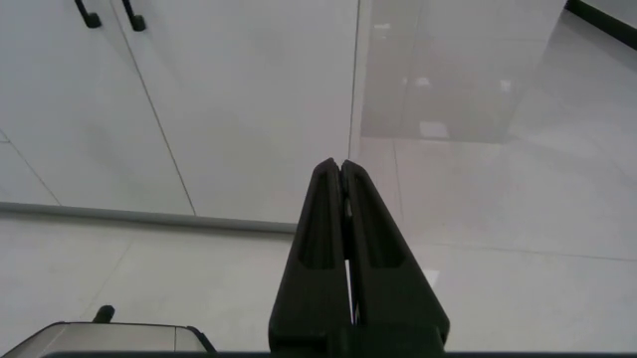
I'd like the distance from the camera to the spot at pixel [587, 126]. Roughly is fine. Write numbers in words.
Forty-seven inches

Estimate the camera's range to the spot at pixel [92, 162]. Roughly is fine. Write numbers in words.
Twenty-nine inches

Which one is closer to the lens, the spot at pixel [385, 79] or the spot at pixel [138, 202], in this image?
The spot at pixel [138, 202]

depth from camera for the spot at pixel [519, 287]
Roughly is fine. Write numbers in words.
Thirty-one inches

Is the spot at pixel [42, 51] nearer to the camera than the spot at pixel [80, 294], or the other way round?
The spot at pixel [42, 51]

